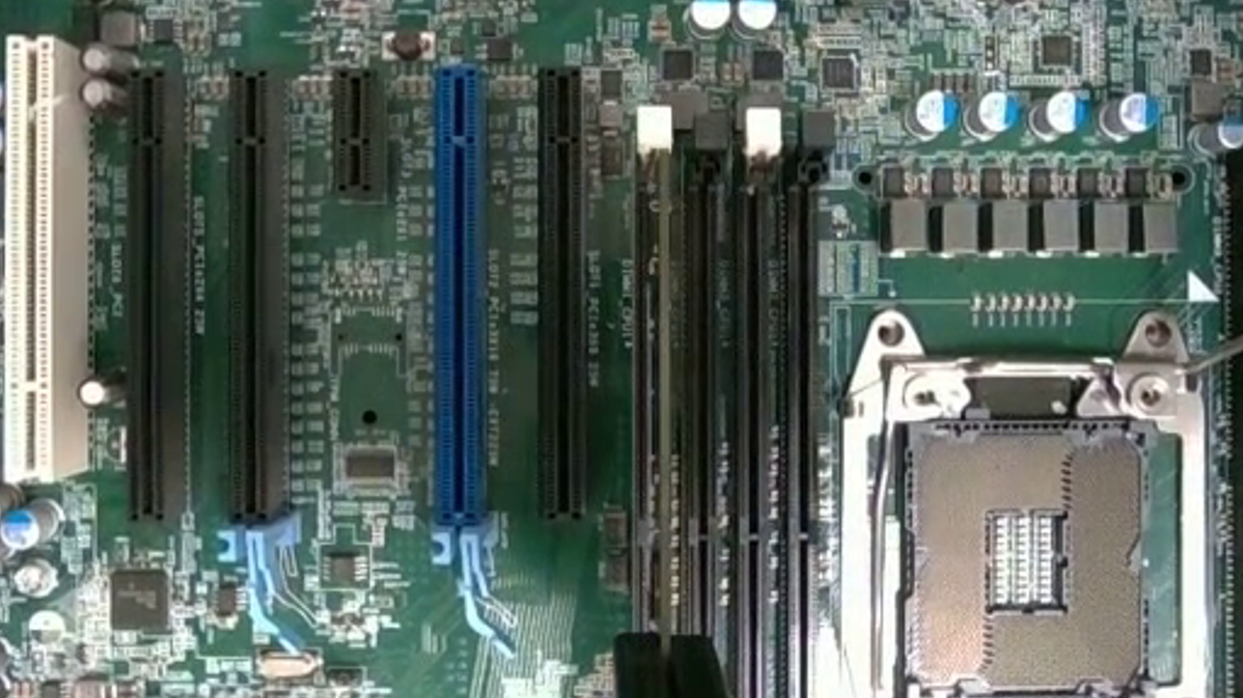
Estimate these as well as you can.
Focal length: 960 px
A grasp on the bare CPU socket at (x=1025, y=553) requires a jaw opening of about 5 cm.
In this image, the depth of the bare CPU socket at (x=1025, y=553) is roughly 20 cm.
